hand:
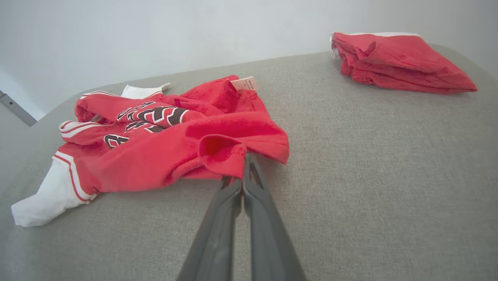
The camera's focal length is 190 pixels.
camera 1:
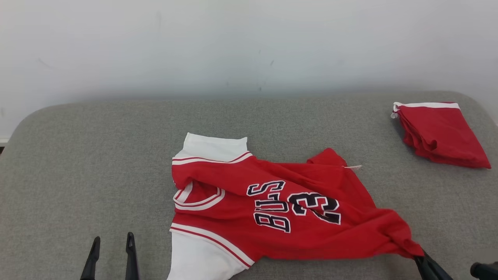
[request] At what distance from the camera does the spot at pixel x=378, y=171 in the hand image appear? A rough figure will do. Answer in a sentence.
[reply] It's roughly 19 centimetres from the lens.
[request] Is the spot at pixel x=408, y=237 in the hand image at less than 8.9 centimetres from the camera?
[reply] no
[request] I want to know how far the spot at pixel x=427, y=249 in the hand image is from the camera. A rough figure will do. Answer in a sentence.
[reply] Its depth is about 14 centimetres.
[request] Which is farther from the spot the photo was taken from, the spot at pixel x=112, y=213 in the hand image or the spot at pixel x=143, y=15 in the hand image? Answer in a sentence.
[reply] The spot at pixel x=143, y=15 in the hand image is deeper.
